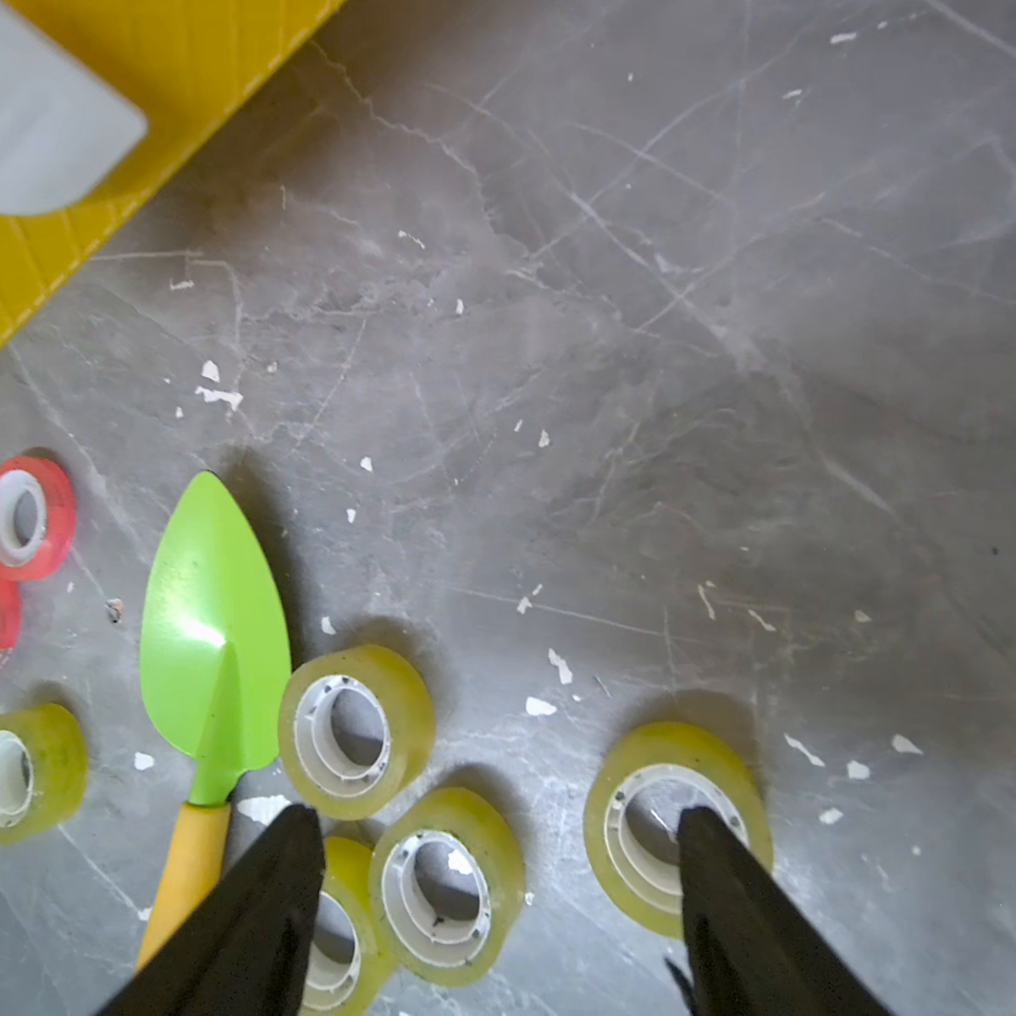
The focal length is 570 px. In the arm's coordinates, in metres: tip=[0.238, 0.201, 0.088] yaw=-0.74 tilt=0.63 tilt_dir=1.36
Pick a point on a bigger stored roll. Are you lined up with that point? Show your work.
Bigger stored roll: at (670, 753)
Where the gripper would land if lowered vertically: (584, 710)
Gap right in the image ≈ 0.025 m
Gap up in the image ≈ -0.005 m
Image right, in the arm's axes = (cos(yaw), sin(yaw)) = (cos(-0.74), sin(-0.74)) = (0.738, -0.674)
Image up, in the arm's axes = (-sin(yaw), cos(yaw)) = (0.674, 0.738)
Move = gap right × image right + gap up × image up = 0.025 × (0.738, -0.674) + (-0.005) × (0.674, 0.738) = (0.015, -0.021) m
Target = tip + move = (0.238, 0.201) + (0.015, -0.021) = (0.253, 0.180) m
Length of the move = √(0.015² + (-0.021)²) = 0.026 m
Lined up (within 0.02 m)? 0.026 ≥ 0.02, so no
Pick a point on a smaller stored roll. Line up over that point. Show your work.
Smaller stored roll: at (26, 753)
Where the gripper would land if lowered vertically: (584, 710)
Gap right in the image ≈ -0.223 m
Gap up in the image ≈ -0.033 m
Image right, in the arm's axes = (cos(yaw), sin(yaw)) = (cos(-0.74), sin(-0.74)) = (0.738, -0.674)
Image up, in the arm's axes = (-sin(yaw), cos(yaw)) = (0.674, 0.738)
Move = gap right × image right + gap up × image up = -0.223 × (0.738, -0.674) + (-0.033) × (0.674, 0.738) = (-0.187, 0.126) m
Target = tip + move = (0.238, 0.201) + (-0.187, 0.126) = (0.051, 0.327) m
Length of the move = √((-0.187)² + 0.126²) = 0.225 m
Lined up before moving (within 0.02 m)? 0.225 ≥ 0.02, so no
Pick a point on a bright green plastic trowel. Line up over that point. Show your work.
Bright green plastic trowel: at (212, 611)
Where the gripper would land if lowered vertically: (584, 710)
Gap right in the image ≈ -0.141 m
Gap up in the image ≈ 0.022 m
Image right, in the arm's axes = (cos(yaw), sin(yaw)) = (cos(-0.74), sin(-0.74)) = (0.738, -0.674)
Image up, in the arm's axes = (-sin(yaw), cos(yaw)) = (0.674, 0.738)
Move = gap right × image right + gap up × image up = -0.141 × (0.738, -0.674) + 0.022 × (0.674, 0.738) = (-0.089, 0.111) m
Target = tip + move = (0.238, 0.201) + (-0.089, 0.111) = (0.149, 0.312) m
Length of the move = √((-0.089)² + 0.111²) = 0.142 m
Lined up before moving (within 0.02 m)? 0.142 ≥ 0.02, so no
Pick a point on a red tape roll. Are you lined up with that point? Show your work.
Red tape roll: at (26, 477)
Where the gripper would land if lowered vertically: (584, 710)
Gap right in the image ≈ -0.247 m
Gap up in the image ≈ 0.073 m
Image right, in the arm's axes = (cos(yaw), sin(yaw)) = (cos(-0.74), sin(-0.74)) = (0.738, -0.674)
Image up, in the arm's axes = (-sin(yaw), cos(yaw)) = (0.674, 0.738)
Move = gap right × image right + gap up × image up = -0.247 × (0.738, -0.674) + 0.073 × (0.674, 0.738) = (-0.133, 0.220) m
Target = tip + move = (0.238, 0.201) + (-0.133, 0.220) = (0.105, 0.421) m
Length of the move = √((-0.133)² + 0.220²) = 0.257 m
Lined up (within 0.02 m)? 0.257 ≥ 0.02, so no
